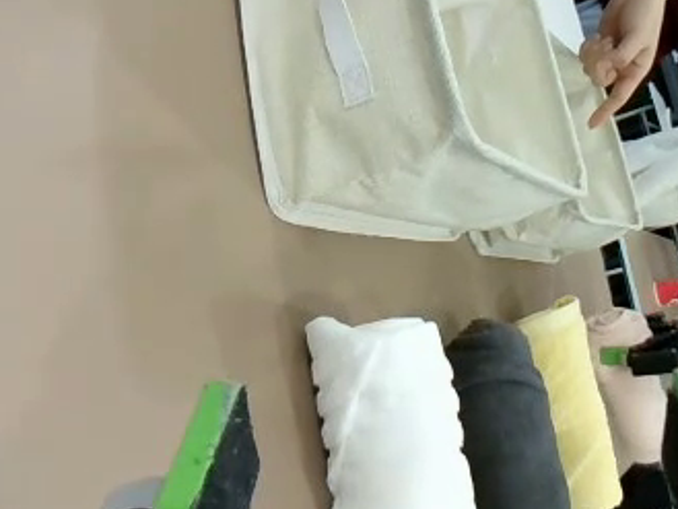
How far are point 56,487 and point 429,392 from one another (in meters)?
0.22

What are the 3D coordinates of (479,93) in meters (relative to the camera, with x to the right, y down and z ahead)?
(0.130, -0.150, 0.679)

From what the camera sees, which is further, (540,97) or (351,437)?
(540,97)

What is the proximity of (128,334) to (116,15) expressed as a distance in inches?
6.66

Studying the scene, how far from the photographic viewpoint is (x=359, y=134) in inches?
16.94

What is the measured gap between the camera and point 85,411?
0.30 meters

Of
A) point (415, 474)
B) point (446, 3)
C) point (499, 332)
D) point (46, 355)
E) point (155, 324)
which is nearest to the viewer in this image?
point (46, 355)

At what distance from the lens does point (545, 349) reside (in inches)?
27.68

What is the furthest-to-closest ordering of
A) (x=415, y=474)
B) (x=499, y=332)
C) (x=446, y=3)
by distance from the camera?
(x=446, y=3) > (x=499, y=332) > (x=415, y=474)

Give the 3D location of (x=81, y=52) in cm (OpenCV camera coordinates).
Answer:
(-13.1, -9.7, 35.0)

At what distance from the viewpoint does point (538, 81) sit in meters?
0.65

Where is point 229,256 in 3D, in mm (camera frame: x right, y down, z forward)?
(-61, 2, 414)

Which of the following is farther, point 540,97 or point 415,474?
point 540,97

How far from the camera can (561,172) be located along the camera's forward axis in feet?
2.07

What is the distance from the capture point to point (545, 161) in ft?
2.11

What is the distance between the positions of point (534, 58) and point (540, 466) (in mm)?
363

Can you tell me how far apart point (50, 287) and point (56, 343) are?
0.93 inches

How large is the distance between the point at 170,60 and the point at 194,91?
2.3 cm

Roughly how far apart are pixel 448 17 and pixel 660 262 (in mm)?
1978

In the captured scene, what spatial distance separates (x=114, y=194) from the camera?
35.0cm

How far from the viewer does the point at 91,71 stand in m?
0.35

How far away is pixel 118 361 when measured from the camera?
1.076ft

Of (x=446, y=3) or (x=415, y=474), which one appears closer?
(x=415, y=474)
